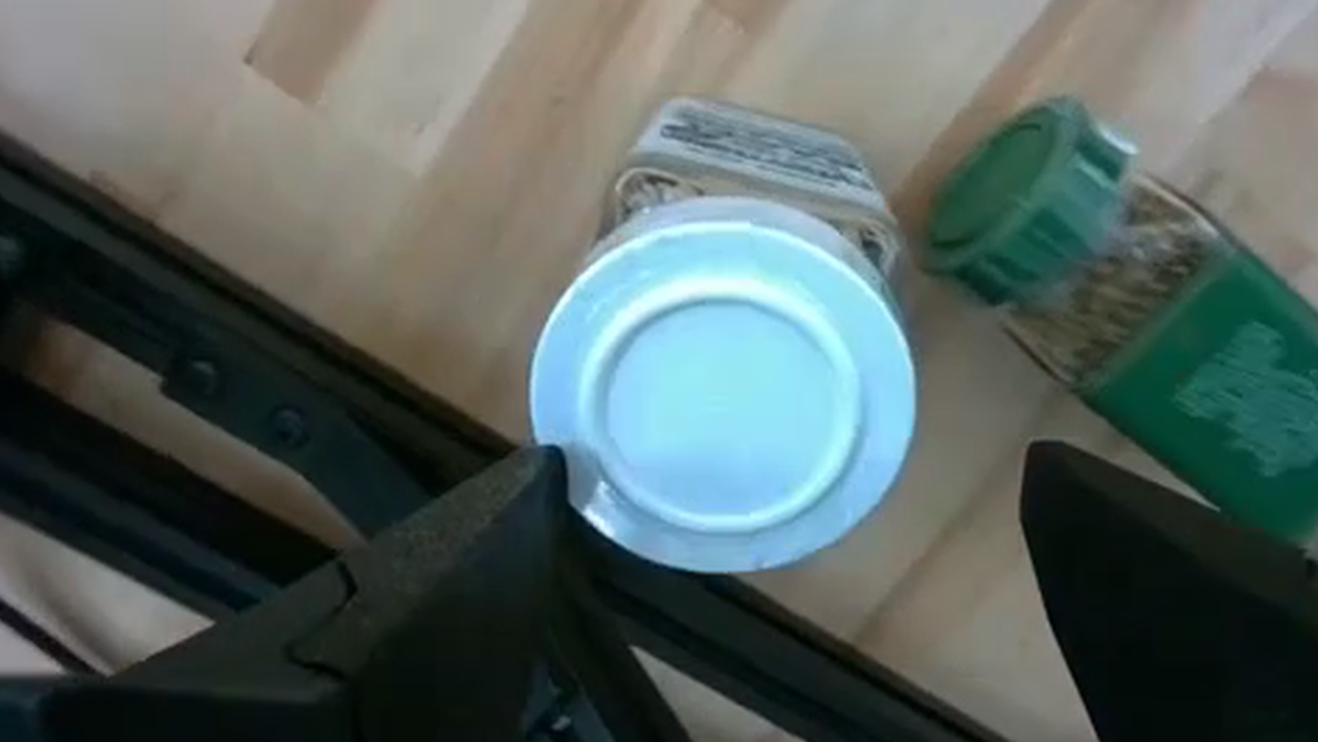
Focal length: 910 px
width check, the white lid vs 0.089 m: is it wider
nope
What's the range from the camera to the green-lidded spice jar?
0.172 m
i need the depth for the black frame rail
0.190 m
